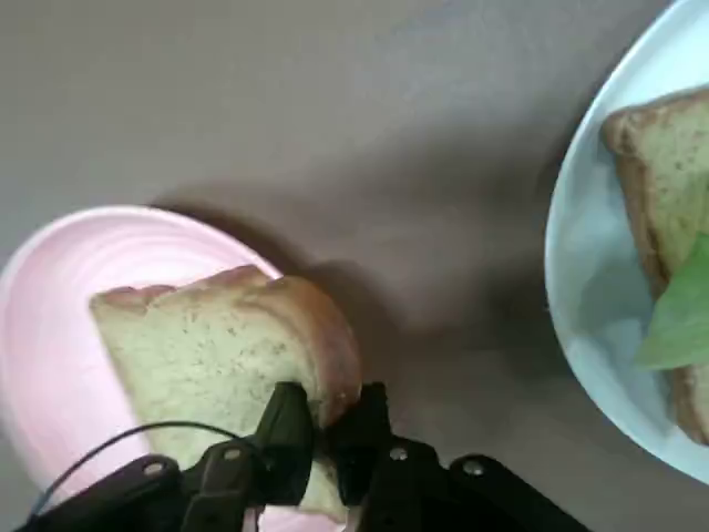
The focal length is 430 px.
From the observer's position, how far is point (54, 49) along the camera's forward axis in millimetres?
193

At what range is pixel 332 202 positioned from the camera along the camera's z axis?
179mm

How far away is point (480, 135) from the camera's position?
0.156m

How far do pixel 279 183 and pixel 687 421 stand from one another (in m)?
0.175

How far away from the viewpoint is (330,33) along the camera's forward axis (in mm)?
159

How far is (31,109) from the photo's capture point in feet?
0.675

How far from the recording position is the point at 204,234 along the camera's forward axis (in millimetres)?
176

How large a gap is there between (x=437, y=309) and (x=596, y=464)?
96 millimetres

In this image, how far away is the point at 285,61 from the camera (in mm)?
167

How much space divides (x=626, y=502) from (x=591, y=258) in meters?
0.117

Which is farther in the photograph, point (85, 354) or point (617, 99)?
point (85, 354)

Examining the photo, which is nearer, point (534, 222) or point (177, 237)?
point (534, 222)

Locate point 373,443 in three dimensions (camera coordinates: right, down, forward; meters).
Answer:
(0.004, 0.044, 0.109)

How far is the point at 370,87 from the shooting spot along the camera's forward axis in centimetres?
16.1

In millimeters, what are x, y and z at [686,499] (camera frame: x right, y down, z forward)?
(135, 94, 175)

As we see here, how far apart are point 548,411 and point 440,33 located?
155 millimetres

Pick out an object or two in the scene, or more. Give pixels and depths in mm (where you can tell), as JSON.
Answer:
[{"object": "pink plate", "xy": [67, 334], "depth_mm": 225}, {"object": "bread slice", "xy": [212, 355]}]

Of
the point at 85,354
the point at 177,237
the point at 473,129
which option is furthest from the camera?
the point at 85,354
